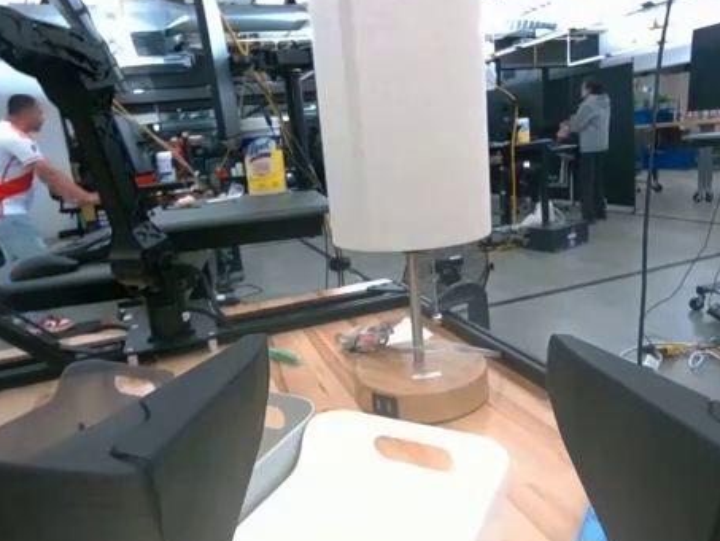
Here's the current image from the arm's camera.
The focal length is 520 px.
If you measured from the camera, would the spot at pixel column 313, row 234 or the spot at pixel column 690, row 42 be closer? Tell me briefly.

The closer one is the spot at pixel column 313, row 234.

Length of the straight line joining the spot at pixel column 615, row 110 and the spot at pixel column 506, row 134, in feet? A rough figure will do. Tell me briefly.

Around 3 feet, point to point.

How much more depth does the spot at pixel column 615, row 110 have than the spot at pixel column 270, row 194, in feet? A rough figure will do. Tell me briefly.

by 10 feet

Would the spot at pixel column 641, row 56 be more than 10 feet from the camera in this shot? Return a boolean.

true

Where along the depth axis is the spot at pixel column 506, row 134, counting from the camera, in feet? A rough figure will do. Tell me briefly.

I'd estimate 17 feet.

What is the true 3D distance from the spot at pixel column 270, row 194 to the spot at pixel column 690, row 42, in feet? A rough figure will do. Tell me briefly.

About 9 feet, straight-line.

